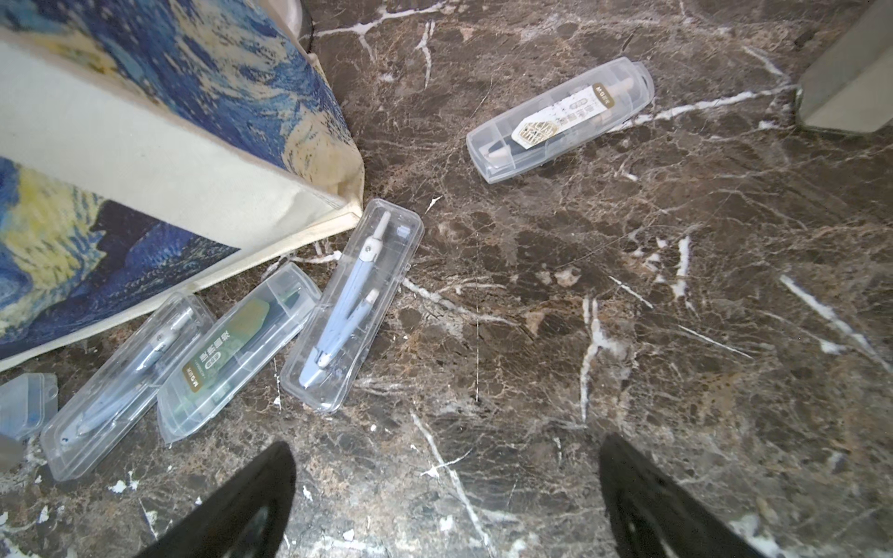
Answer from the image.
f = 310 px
[request] How much distance separates the camera from the case at pixel x=330, y=351? No need to be exact. Tell me briefly.
[reply] About 212 mm.
[request] How wide is the case at pixel x=330, y=351 from the gripper's point of view? No need to be exact. Answer in a sentence.
[reply] It measures about 48 mm.
[request] What is the distance between the marble at pixel x=652, y=291 and the case at pixel x=330, y=351, measured point to point? No need to be exact. Tell me briefly.
[reply] Roughly 214 mm.
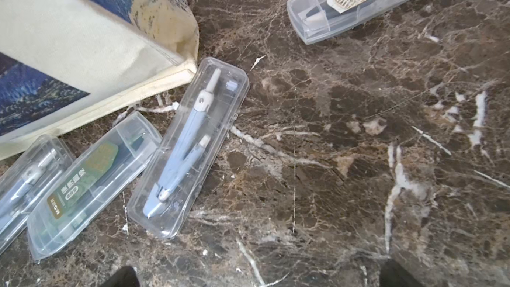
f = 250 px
[request] How much distance separates the camera from the marble at pixel x=419, y=141? No need to be exact. Tell me briefly.
[reply] About 182 mm.
[request] How wide is the frosted case at pixel x=115, y=159 from the gripper's point of view? No need to be exact. Answer in a sentence.
[reply] It measures about 44 mm.
[request] What is the distance between the marble at pixel x=419, y=141 and the frosted case at pixel x=115, y=159, measured point to point? No need to be exact. Tell me briefly.
[reply] Roughly 239 mm.
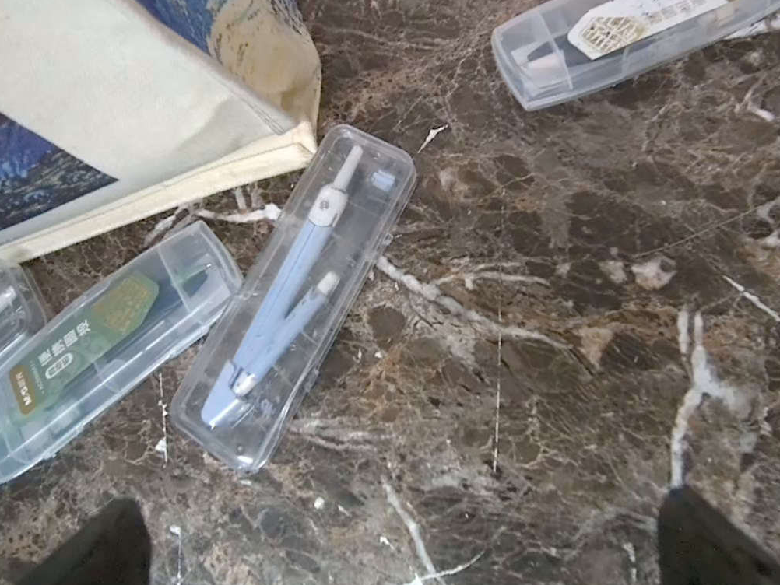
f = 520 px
[request] How much distance separates the camera from the frosted case at pixel x=249, y=378? No need to be exact. Tell me briefly.
[reply] About 214 mm.
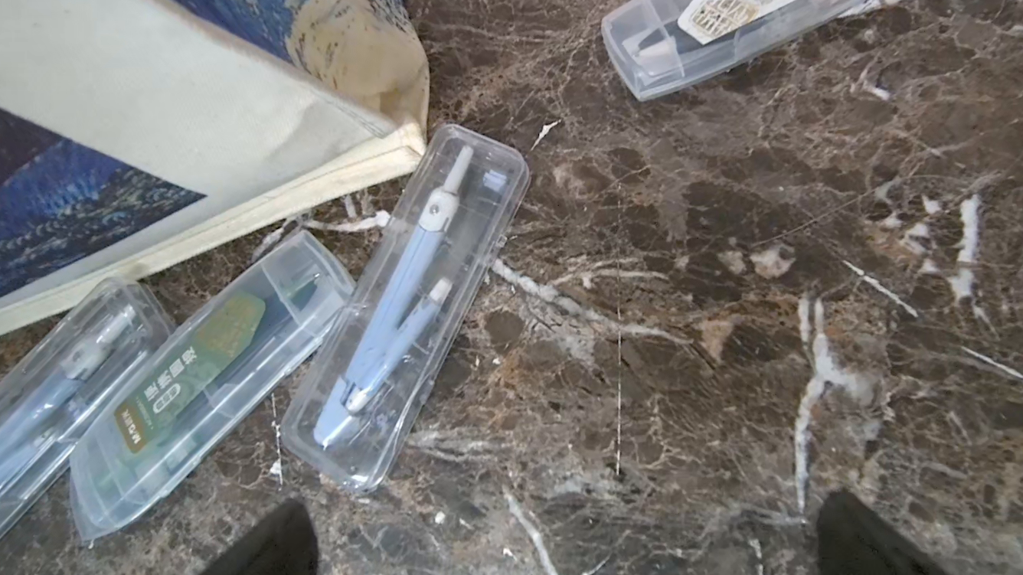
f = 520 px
[request] How much distance separates the camera from the frosted case at pixel x=252, y=335? No need to be exact. Tell me briefly.
[reply] About 213 mm.
